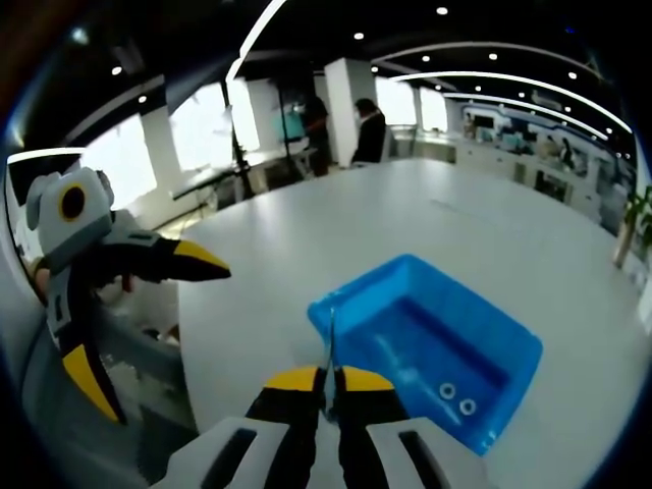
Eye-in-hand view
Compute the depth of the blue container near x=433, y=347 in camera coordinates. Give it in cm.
17.3
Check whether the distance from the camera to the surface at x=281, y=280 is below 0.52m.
yes
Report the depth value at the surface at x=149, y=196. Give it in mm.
2887
